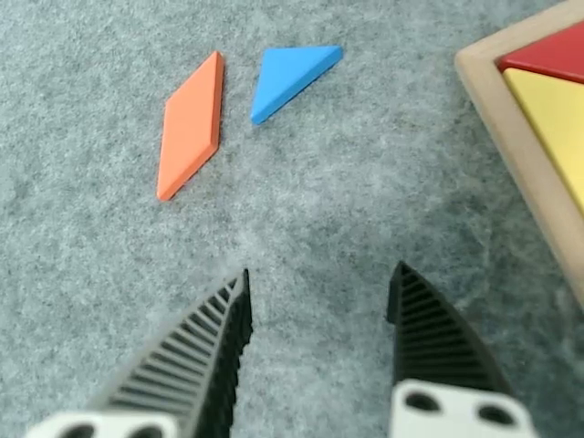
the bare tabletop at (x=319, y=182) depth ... 18 cm
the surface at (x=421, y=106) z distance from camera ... 17 cm
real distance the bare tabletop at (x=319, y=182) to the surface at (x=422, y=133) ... 5 cm
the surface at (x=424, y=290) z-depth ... 11 cm
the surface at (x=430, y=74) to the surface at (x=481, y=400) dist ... 14 cm
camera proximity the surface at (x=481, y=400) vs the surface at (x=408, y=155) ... The surface at (x=481, y=400)
